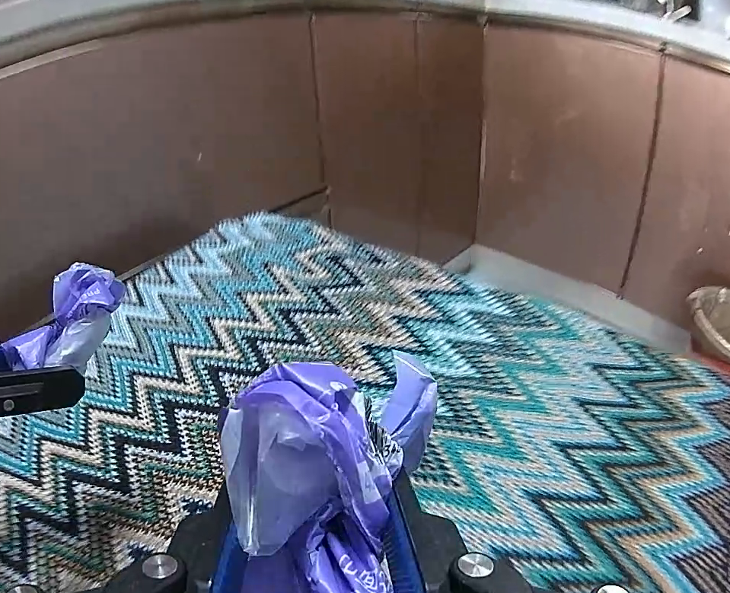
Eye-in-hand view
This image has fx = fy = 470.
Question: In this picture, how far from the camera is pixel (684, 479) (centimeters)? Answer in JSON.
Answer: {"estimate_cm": 23.4}

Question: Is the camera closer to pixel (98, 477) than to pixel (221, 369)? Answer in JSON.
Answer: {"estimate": true}

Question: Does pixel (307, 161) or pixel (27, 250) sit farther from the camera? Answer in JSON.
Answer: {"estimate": "pixel (307, 161)"}

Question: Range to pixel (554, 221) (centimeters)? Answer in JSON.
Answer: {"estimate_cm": 117.3}

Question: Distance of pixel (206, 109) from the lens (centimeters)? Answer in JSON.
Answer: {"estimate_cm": 56.1}

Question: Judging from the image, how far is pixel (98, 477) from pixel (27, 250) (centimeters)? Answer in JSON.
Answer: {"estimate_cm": 32.7}

